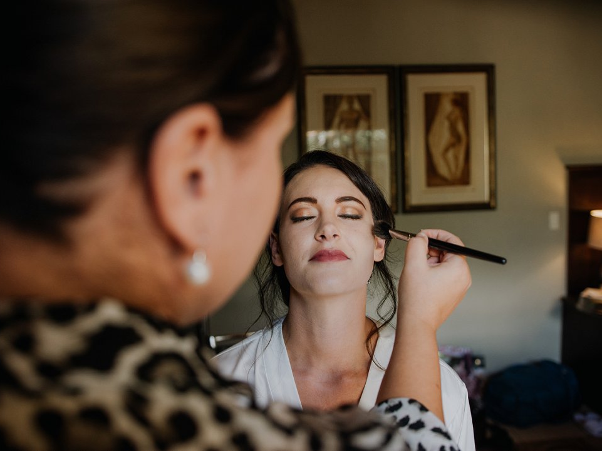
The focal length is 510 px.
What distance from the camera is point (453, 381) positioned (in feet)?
4.23

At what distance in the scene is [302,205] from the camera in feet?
4.61

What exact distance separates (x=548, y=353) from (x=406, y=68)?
7.24 feet

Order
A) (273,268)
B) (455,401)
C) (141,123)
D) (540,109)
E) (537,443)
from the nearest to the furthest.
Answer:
(141,123) → (455,401) → (273,268) → (537,443) → (540,109)

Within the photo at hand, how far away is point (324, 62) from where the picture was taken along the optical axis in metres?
3.25

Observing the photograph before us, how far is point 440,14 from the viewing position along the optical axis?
11.0 feet

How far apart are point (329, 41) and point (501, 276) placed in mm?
1954

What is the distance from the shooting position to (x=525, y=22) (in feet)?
11.3

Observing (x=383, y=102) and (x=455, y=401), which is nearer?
(x=455, y=401)

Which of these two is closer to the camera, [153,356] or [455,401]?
[153,356]

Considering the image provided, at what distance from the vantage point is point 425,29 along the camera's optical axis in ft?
10.9

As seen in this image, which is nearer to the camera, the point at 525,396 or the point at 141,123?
the point at 141,123

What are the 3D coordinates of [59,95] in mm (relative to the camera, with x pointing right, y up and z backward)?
(-160, 86, -337)

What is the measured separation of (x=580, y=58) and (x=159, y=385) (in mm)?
3945

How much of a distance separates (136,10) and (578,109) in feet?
12.6

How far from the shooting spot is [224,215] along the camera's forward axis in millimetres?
417

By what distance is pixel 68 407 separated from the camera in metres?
0.33

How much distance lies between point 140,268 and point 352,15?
3.21m

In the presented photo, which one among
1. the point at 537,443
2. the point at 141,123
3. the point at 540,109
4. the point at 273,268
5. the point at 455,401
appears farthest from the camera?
the point at 540,109

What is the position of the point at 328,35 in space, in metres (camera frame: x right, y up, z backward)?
(0.17, 1.20, -3.25)

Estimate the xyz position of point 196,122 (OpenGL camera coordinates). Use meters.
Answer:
(-0.08, 0.07, -0.37)

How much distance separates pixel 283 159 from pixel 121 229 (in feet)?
9.43

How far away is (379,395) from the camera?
2.08 ft
